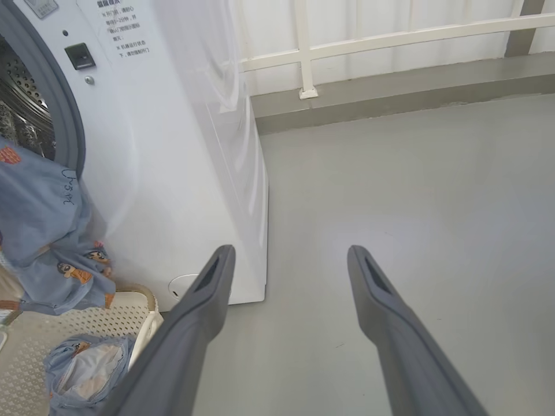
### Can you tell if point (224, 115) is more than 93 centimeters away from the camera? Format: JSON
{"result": false}

